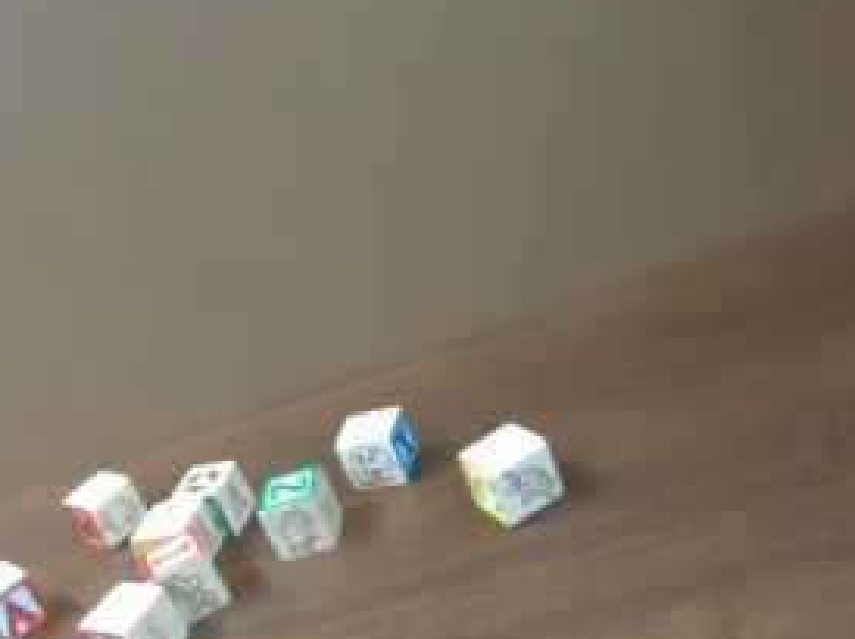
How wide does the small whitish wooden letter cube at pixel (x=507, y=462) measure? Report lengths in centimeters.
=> 4 cm
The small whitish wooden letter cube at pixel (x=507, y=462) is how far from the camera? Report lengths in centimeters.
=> 44 cm
